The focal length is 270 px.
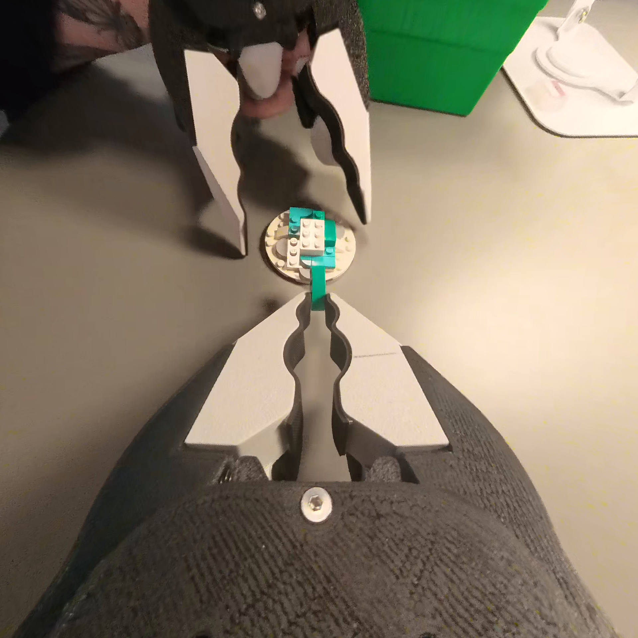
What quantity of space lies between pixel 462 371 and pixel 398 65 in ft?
0.852

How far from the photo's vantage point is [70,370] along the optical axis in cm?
14.9

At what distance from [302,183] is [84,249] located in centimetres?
16.0

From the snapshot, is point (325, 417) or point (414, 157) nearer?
point (325, 417)

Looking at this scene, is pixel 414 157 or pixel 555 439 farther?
pixel 414 157

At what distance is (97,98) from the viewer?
23.2 centimetres

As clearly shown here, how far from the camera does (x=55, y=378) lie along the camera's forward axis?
14.7cm

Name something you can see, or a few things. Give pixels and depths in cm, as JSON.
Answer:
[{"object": "green box", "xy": [438, 52], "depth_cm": 21.8}, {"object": "lego model", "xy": [309, 241], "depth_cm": 17.3}, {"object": "plain beige tabletop", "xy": [483, 276], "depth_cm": 19.5}]

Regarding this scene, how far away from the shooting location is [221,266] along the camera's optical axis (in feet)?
0.593

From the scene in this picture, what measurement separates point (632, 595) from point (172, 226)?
0.330 meters

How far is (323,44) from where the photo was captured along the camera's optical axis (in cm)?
14.3

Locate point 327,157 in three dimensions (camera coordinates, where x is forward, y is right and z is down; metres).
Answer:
(0.203, 0.006, -0.123)

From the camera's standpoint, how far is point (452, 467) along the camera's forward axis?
0.060 metres

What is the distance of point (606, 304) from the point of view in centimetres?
19.3

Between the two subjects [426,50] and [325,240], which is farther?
[426,50]

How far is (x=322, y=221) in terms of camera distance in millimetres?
180

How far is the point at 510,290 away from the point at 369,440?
18.4 centimetres

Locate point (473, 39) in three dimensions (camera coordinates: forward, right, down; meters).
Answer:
(0.208, 0.120, -0.217)
